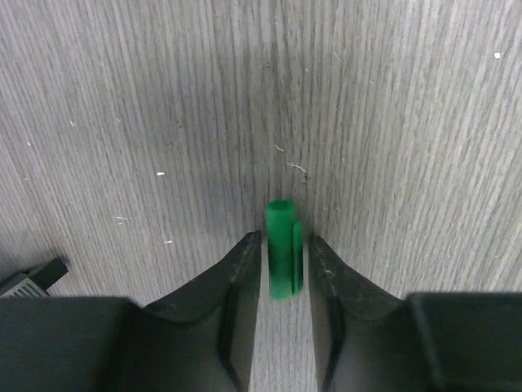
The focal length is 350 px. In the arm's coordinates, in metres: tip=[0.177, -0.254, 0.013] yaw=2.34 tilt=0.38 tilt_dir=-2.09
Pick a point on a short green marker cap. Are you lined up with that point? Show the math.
Short green marker cap: at (282, 249)
Going straight down, the gripper lands at: (283, 240)
Offset right in the picture ≈ 0.001 m
Offset up in the picture ≈ 0.003 m
Picture right, in the arm's axes = (cos(yaw), sin(yaw)) = (cos(2.34), sin(2.34)) = (-0.696, 0.718)
Picture up, in the arm's axes = (-sin(yaw), cos(yaw)) = (-0.718, -0.696)
Move = offset right × picture right + offset up × picture up = 0.001 × (-0.696, 0.718) + 0.003 × (-0.718, -0.696) = (-0.003, -0.001) m
New position = tip + move = (0.177, -0.254) + (-0.003, -0.001) = (0.174, -0.255) m
Length of the move = √((-0.003)² + (-0.001)²) = 0.003 m
Lined up (within 0.02 m)? 0.003 < 0.02, so yes
